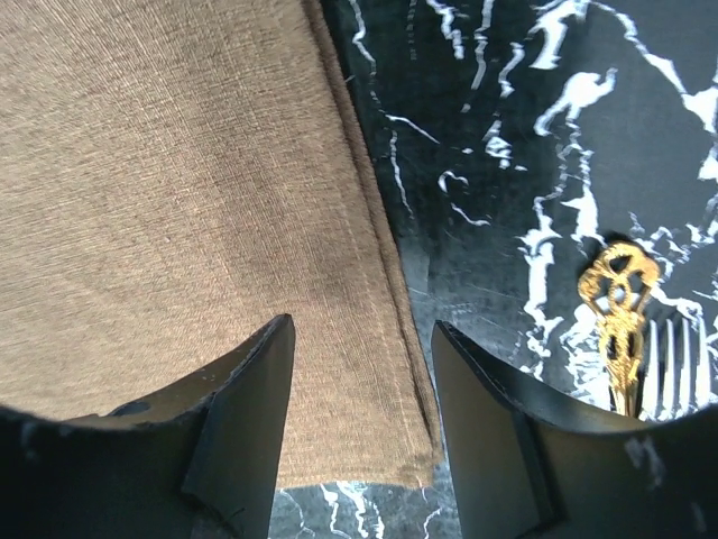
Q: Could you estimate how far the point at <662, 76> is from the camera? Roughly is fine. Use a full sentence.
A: The depth at the point at <662, 76> is 12 cm.
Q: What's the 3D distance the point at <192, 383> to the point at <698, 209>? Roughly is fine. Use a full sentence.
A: The real-world distance between the point at <192, 383> and the point at <698, 209> is approximately 16 cm.
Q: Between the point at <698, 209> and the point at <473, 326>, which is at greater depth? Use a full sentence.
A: Checking the point at <698, 209> against the point at <473, 326>, the farther from the camera turns out to be the point at <473, 326>.
